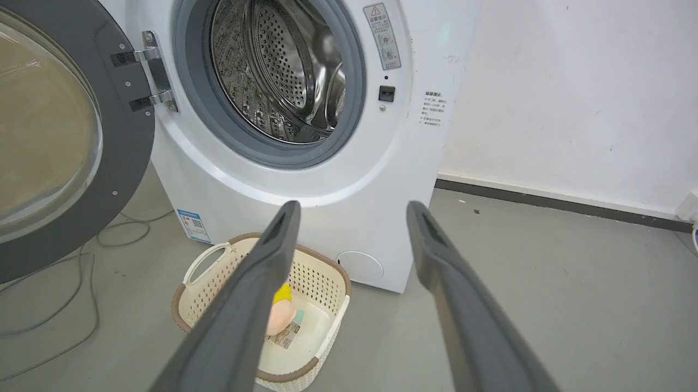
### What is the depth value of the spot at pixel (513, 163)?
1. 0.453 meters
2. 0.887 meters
2. 0.887 meters

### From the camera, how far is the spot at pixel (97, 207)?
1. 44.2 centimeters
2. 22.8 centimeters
1. 44.2 centimeters

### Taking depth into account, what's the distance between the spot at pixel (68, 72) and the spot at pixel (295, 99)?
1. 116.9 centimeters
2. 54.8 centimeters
2. 54.8 centimeters

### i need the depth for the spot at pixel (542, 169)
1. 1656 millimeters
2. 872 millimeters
2. 872 millimeters

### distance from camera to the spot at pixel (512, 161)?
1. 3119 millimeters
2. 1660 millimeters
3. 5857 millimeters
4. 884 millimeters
4. 884 millimeters

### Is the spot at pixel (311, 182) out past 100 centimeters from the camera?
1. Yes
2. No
2. No

